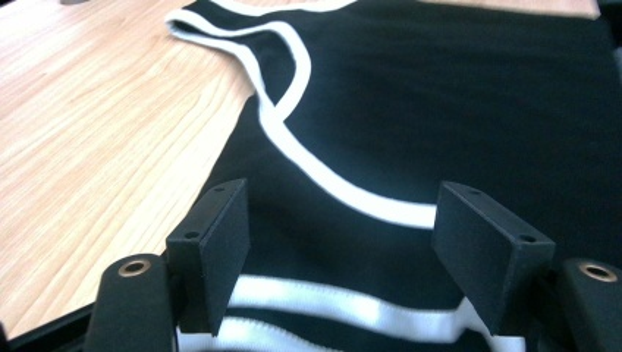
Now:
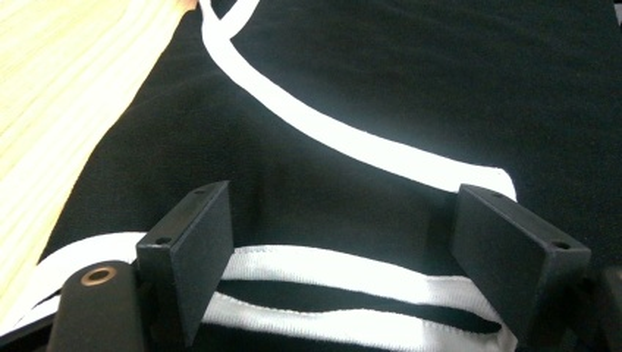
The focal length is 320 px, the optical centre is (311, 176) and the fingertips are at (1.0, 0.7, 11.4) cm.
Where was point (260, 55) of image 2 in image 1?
[307, 133]
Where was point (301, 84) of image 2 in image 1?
[341, 157]
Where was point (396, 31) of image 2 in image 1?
[424, 109]
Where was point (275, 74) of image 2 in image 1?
[319, 149]
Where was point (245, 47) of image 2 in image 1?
[295, 127]
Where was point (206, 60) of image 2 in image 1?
[263, 139]
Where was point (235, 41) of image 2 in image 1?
[287, 123]
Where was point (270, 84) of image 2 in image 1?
[314, 158]
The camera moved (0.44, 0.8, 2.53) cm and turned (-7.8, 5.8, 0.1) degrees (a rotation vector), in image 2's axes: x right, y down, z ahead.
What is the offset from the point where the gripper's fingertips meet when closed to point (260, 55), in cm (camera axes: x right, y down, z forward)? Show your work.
Match in image 1: (307, 133)
Lens distortion: small
Corrected for the turn = (307, 133) rotated by (7.8, -5.8, -0.1) degrees = (274, 87)
Parallax in y = 87 - 55 = 32 px
Pixels from centre = 87 - 176 = -89 px
Depth = (focal length * move down - pixels from centre * move ahead) / parallax = (320 * 0.8 - (-89) * 2.53) / 32 = (256 - (-225.17)) / 32 = 481.17 / 32 = 15.0 cm
Right of the camera = (x - centre x) * depth / focal length = (260 - 311) * 15.0 / 320 = -2.4 cm
Down from the camera = (y - centre y) * depth / focal length = (55 - 176) * 15.0 / 320 = -5.7 cm
Offset = (right, down, depth) - fingertips = (-2.4, -5.7, 15.0) - (1.0, 0.7, 11.4) = (-3.4, -6.4, 3.6) cm
Is that point where the fingertips would close? no
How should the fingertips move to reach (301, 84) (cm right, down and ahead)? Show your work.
Match in image 1: (341, 157)
Lens distortion: small
Corrected for the turn = (341, 157) rotated by (7.8, -5.8, -0.1) degrees = (309, 113)
Parallax in y = 113 - 84 = 29 px
Pixels from centre = 113 - 176 = -63 px
Depth = (focal length * move down - pixels from centre * move ahead) / parallax = (320 * 0.8 - (-63) * 2.53) / 29 = (256 - (-159.39)) / 29 = 415.39 / 29 = 14.3 cm
Right of the camera = (x - centre x) * depth / focal length = (301 - 311) * 14.3 / 320 = -0.4 cm
Down from the camera = (y - centre y) * depth / focal length = (84 - 176) * 14.3 / 320 = -4.1 cm
Offset = (right, down, depth) - fingertips = (-0.4, -4.1, 14.3) - (1.0, 0.7, 11.4) = (-1.4, -4.8, 2.9) cm
Is that point where the fingertips would close? no
